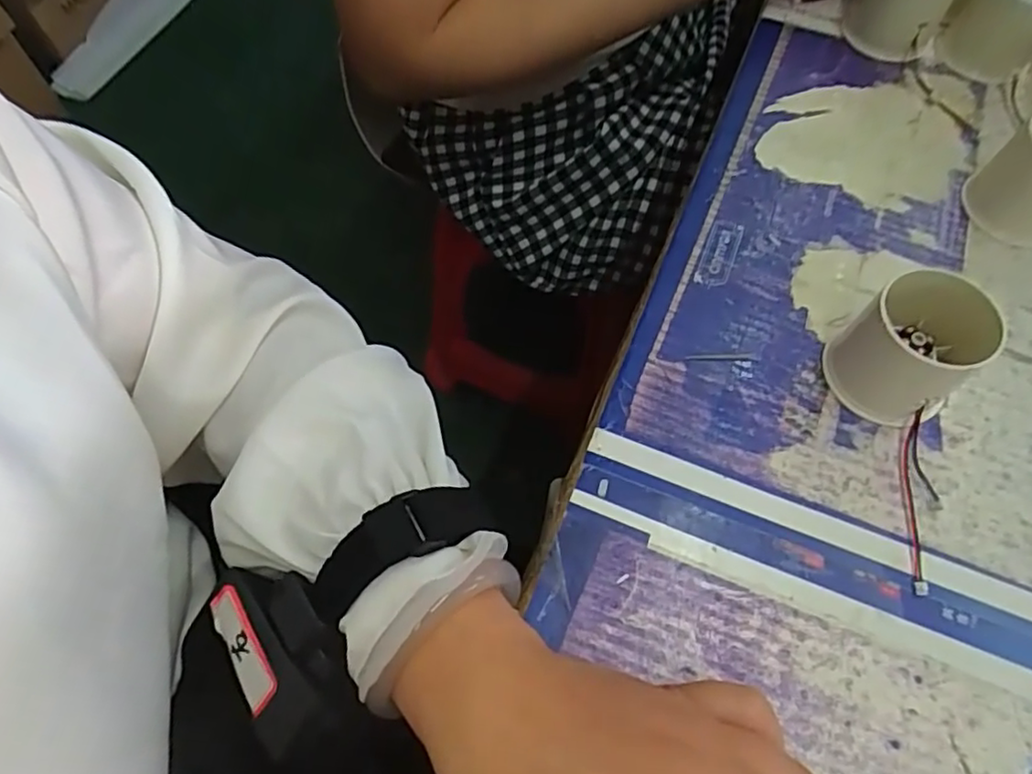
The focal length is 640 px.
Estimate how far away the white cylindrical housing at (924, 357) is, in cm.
28.9
